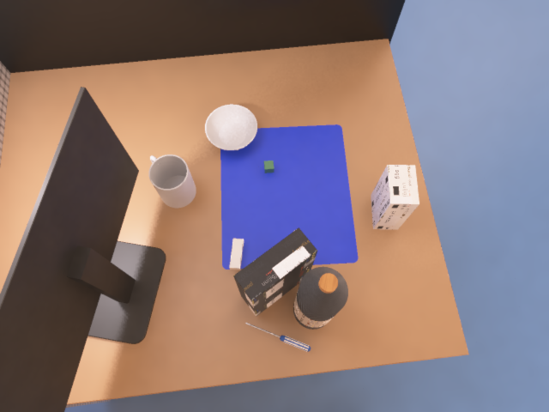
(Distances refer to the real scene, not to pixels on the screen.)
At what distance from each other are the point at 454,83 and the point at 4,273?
2090 millimetres

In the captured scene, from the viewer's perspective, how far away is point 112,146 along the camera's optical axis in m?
0.857

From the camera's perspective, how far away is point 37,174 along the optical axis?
113.2cm

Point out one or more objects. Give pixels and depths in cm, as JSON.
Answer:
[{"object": "bottle", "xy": [320, 297], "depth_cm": 75.3}, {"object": "screwdriver", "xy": [287, 340], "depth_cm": 98.0}]

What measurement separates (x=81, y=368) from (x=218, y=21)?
88.6 cm

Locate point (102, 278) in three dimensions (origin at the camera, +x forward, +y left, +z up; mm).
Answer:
(845, 323, -136)

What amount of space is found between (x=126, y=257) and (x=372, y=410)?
3.891 ft

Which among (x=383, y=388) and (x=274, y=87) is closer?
(x=274, y=87)

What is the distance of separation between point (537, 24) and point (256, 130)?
2.059 metres

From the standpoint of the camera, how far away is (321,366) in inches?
38.35

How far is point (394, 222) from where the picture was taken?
1.036 m

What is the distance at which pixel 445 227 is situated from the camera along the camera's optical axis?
1980 millimetres

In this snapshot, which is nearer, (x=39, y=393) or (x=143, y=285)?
(x=39, y=393)

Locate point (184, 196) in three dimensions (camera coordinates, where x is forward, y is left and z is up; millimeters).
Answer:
(1057, 213, 21)

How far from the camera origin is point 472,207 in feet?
6.611

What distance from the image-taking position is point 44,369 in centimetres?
73.7

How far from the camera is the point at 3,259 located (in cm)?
105.4

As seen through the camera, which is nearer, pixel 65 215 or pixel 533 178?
pixel 65 215
